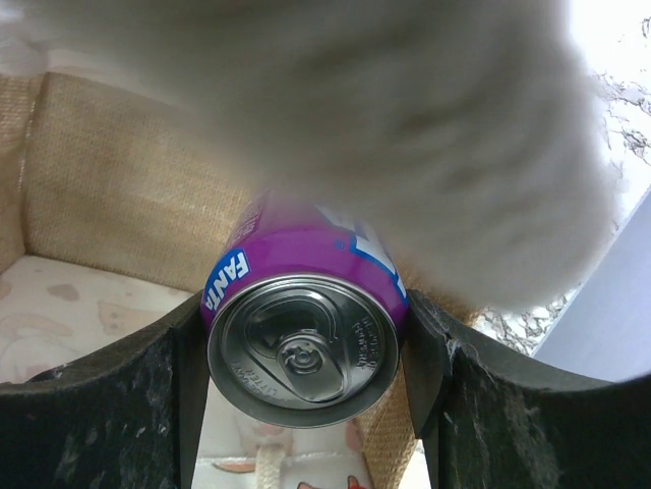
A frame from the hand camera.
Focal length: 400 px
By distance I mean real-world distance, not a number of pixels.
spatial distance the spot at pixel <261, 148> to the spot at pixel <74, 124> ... 10.8 centimetres
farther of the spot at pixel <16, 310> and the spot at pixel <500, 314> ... the spot at pixel <500, 314>
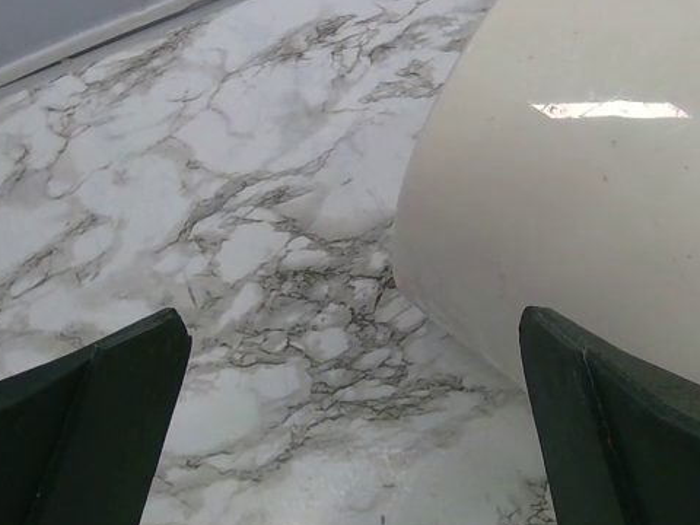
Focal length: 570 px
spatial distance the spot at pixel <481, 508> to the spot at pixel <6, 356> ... 34.6 centimetres
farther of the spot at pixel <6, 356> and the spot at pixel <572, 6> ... the spot at pixel <6, 356>
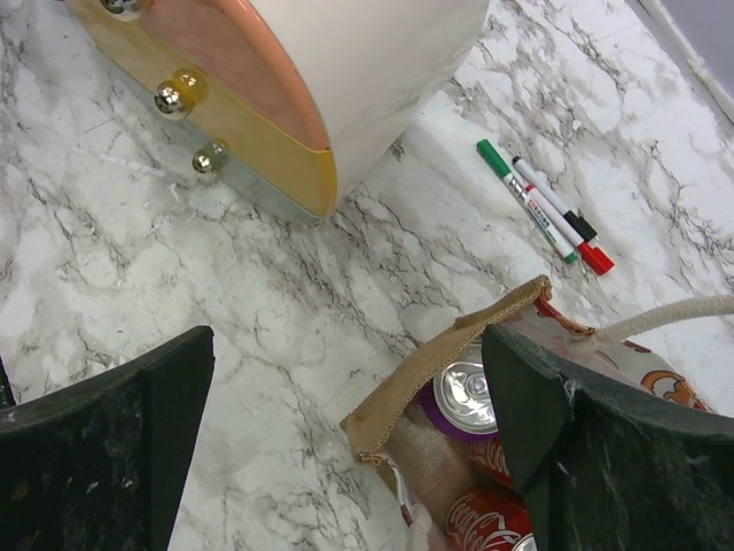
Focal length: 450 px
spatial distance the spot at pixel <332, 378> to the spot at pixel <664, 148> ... 39.9 centimetres
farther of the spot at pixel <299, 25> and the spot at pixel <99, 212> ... the spot at pixel <99, 212>
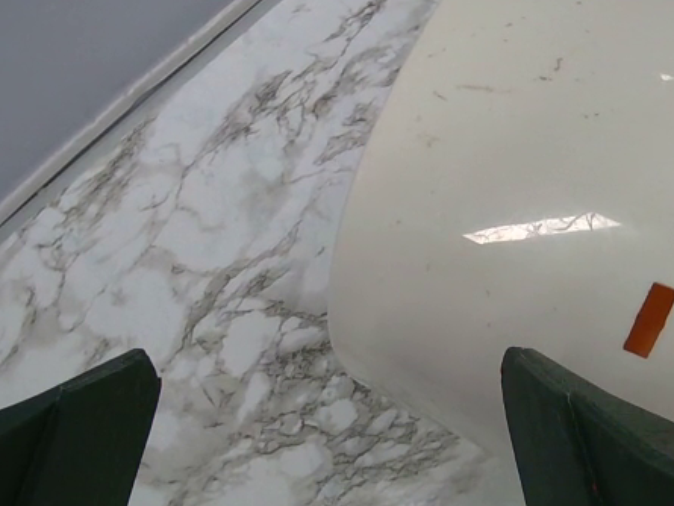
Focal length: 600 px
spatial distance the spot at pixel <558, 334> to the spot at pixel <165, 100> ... 49.0 centimetres
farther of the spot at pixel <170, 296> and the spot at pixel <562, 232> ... the spot at pixel <170, 296>
